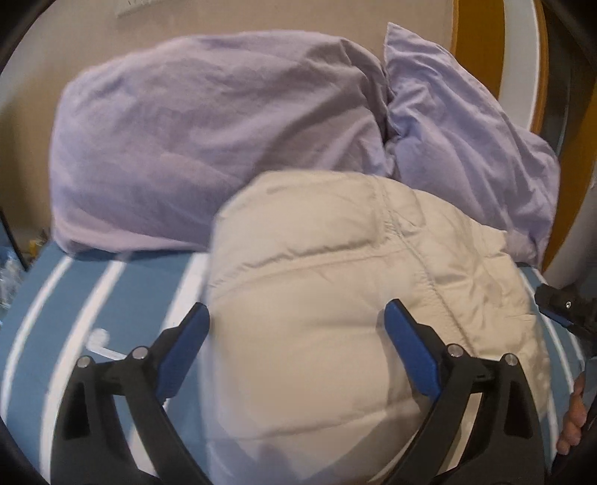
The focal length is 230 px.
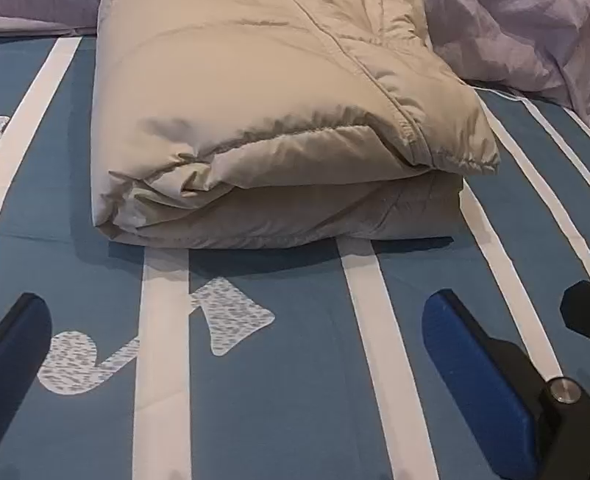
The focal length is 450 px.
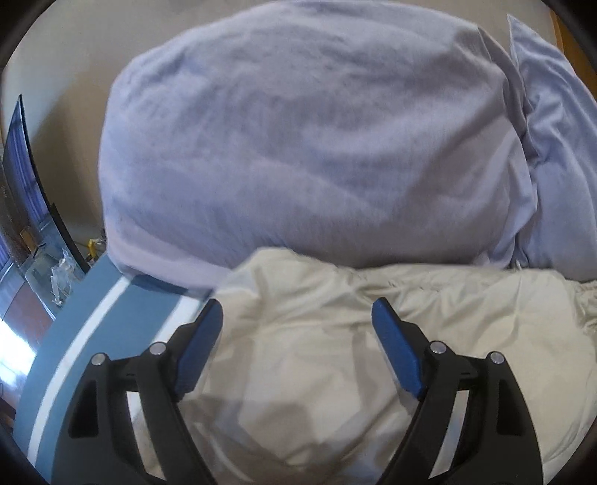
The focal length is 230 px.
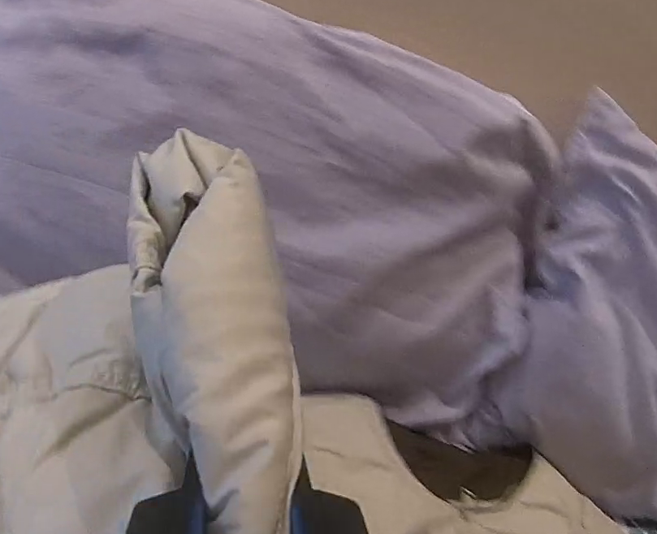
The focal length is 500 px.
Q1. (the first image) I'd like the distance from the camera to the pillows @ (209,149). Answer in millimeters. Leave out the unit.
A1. 229

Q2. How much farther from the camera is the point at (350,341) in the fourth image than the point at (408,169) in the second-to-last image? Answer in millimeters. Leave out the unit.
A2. 237

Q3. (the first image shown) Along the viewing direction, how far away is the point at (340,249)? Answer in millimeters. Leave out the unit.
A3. 135

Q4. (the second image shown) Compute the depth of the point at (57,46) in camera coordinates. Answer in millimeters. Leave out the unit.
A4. 409

